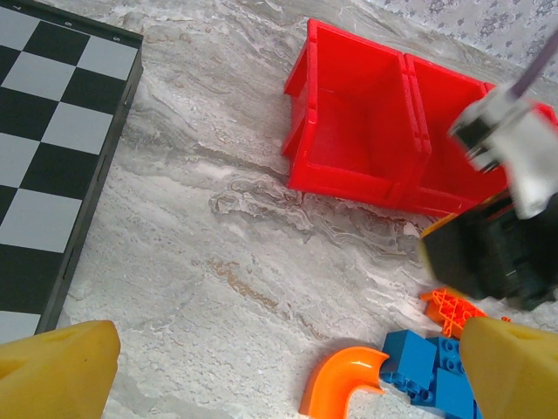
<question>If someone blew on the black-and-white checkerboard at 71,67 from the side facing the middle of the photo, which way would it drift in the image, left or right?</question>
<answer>left</answer>
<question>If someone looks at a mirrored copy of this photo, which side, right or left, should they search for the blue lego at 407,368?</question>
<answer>left</answer>
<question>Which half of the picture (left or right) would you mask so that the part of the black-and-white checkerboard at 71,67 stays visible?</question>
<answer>right</answer>
